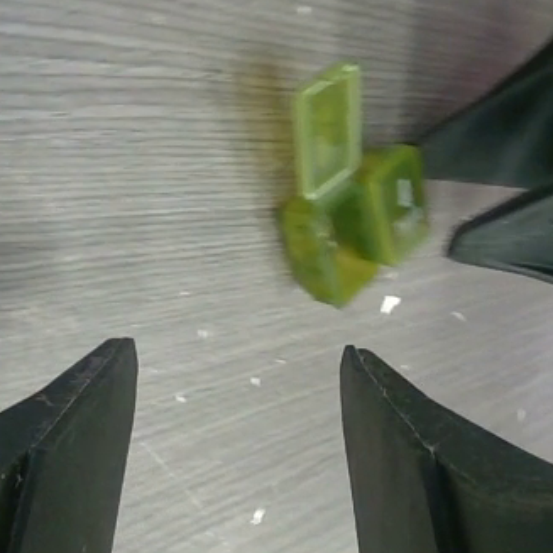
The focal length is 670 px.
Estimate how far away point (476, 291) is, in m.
0.346
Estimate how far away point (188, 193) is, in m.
0.206
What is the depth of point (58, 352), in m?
0.185
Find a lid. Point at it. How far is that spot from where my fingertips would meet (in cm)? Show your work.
Where the fingertips would meet: pixel (235, 355), depth ≈ 14.9 cm
Lid: pixel (330, 100), depth ≈ 20.3 cm
Ahead = object depth − fingertip depth = 20.3 − 14.9 = 5.4 cm
Right of the fingertips ≈ 2.8 cm
Down from the fingertips ≈ -7.2 cm
Straight-line distance = √(ahead² + right² + down²) = √(5.4² + 2.8² + (-7.2)²) = 9.4 cm
